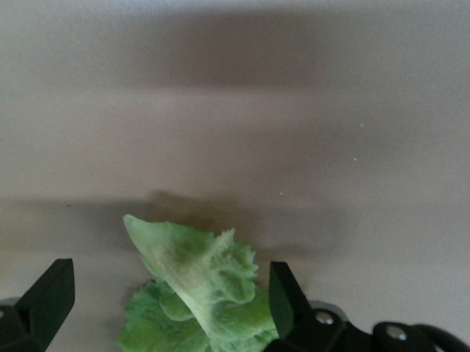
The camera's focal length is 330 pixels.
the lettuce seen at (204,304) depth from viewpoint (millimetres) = 168
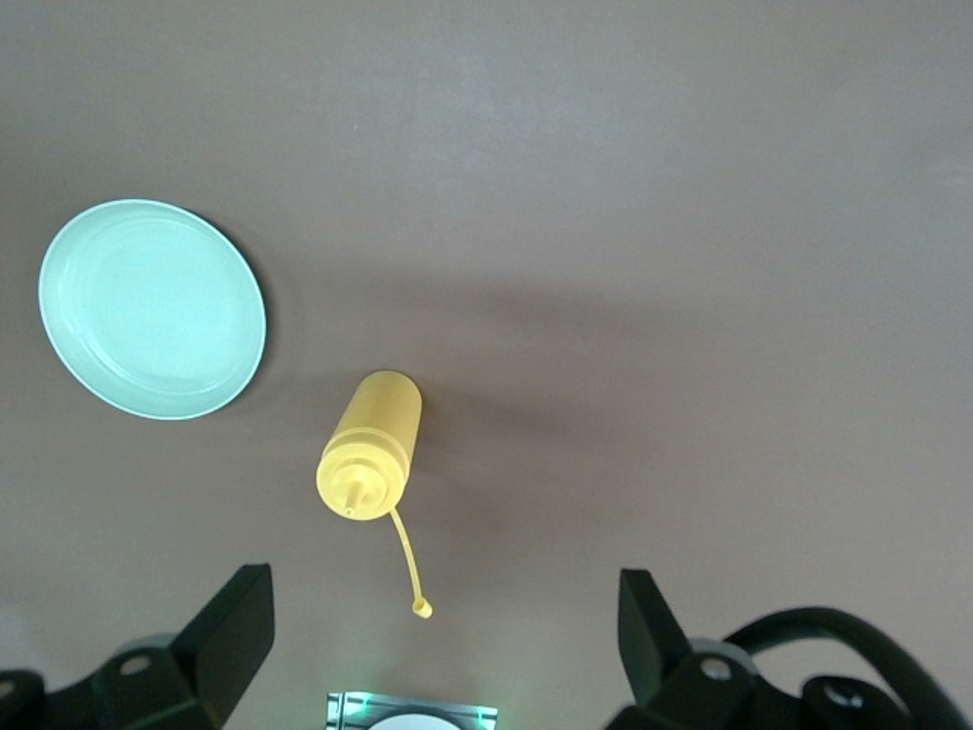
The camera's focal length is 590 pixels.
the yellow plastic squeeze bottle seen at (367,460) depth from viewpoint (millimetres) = 402
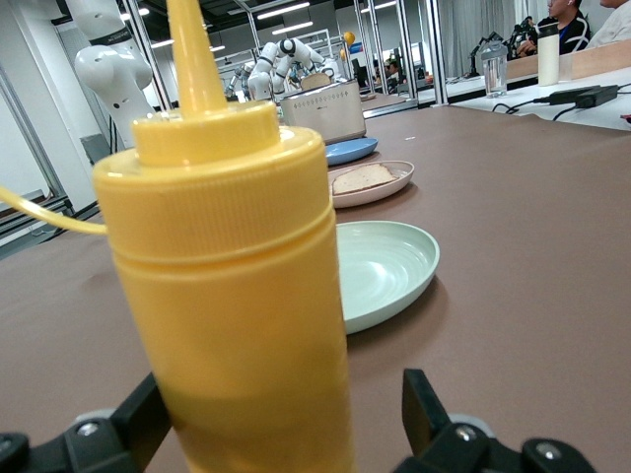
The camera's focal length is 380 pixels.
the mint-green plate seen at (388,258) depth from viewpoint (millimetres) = 378
